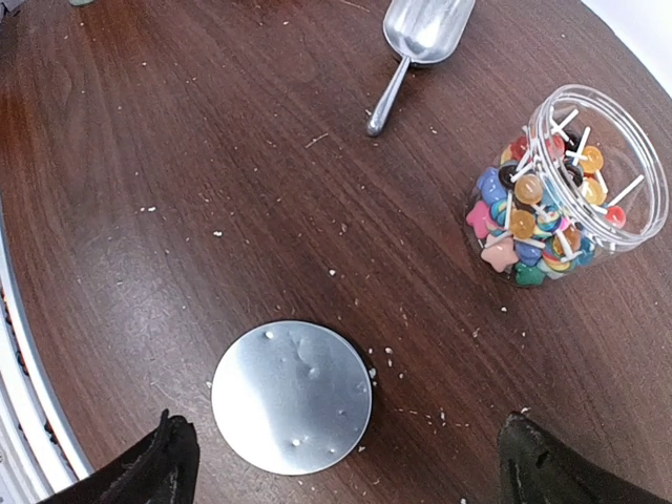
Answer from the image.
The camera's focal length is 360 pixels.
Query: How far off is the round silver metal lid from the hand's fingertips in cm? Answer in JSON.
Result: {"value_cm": 8.6}
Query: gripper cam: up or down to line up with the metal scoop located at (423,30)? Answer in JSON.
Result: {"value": "up"}
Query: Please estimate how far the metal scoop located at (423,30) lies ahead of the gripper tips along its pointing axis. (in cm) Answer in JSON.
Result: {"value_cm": 20.3}
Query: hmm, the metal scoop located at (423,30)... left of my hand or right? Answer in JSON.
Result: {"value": "right"}
